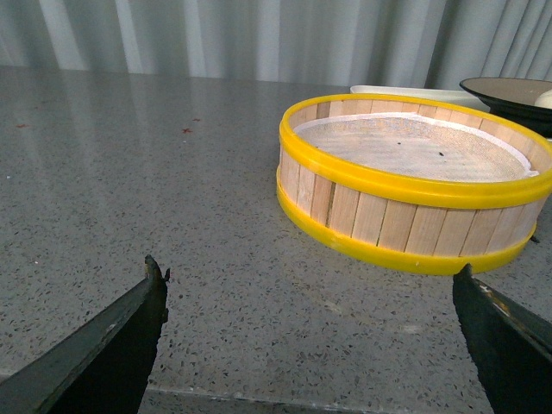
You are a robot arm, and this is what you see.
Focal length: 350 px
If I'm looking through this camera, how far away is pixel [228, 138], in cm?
Roughly 43 cm.
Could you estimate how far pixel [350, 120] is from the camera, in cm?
I'd estimate 38 cm.
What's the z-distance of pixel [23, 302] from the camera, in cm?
Roughly 19 cm.
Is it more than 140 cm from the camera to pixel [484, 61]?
Nope.
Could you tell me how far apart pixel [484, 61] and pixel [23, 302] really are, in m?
Around 0.82 m, point to point.
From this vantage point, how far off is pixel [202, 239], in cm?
Approximately 25 cm.
